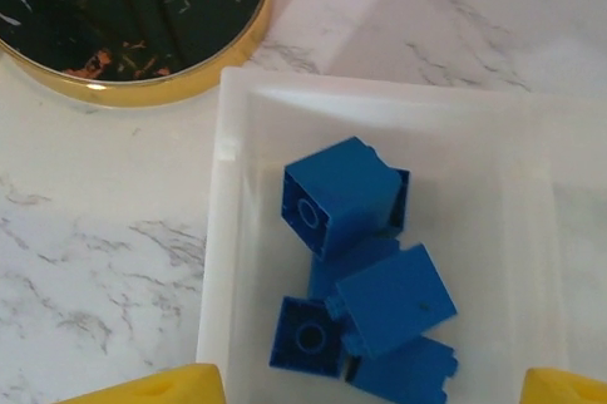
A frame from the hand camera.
Are the gripper and the containers at pixel (238,84) aligned to within 3 centimeters?
a. No b. Yes
Answer: a
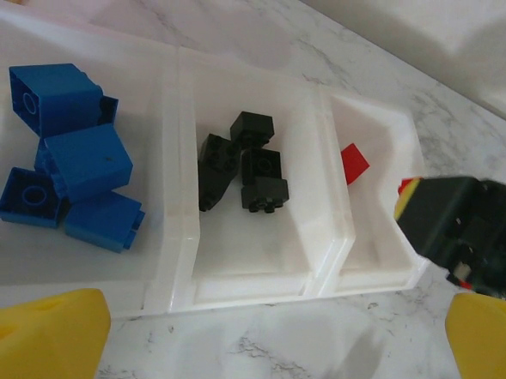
Are the gripper and the containers at pixel (258,297) aligned to within 4.9 centimeters?
a. Yes b. No
Answer: b
